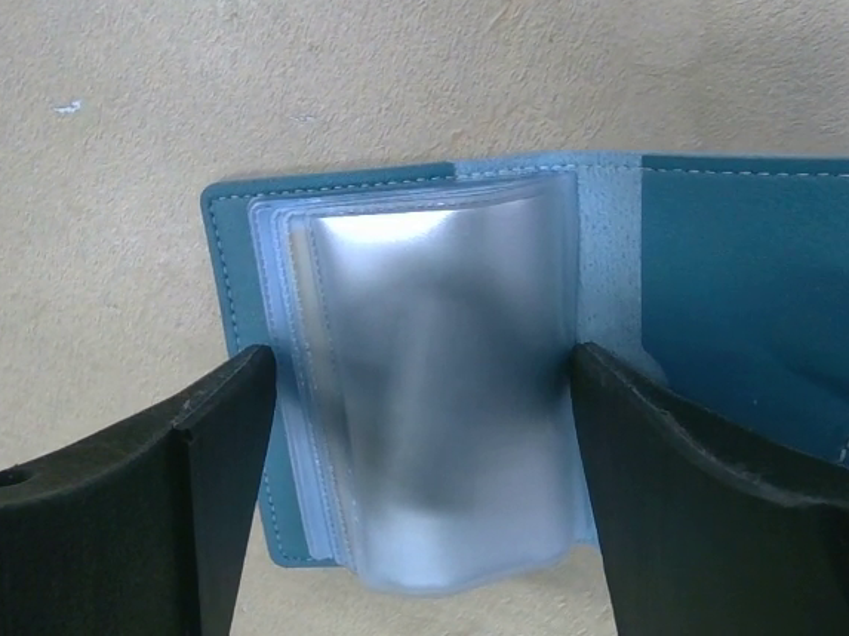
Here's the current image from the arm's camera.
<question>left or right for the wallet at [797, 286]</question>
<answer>right</answer>
